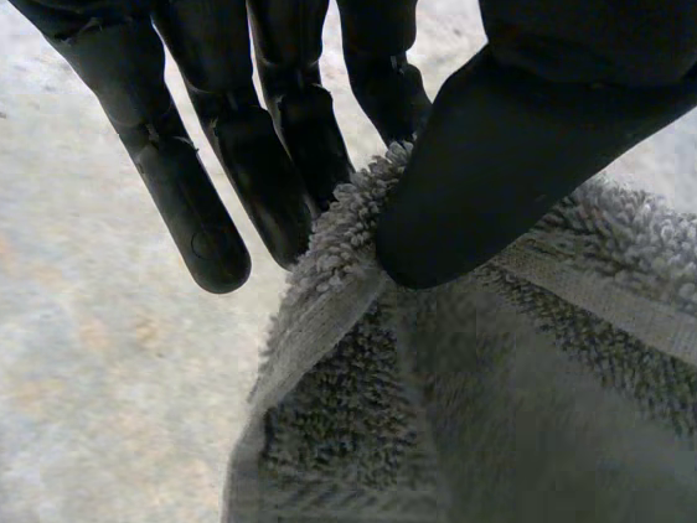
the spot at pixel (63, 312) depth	596 millimetres
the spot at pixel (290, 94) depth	141 millimetres
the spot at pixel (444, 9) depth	773 millimetres
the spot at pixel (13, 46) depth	648 millimetres
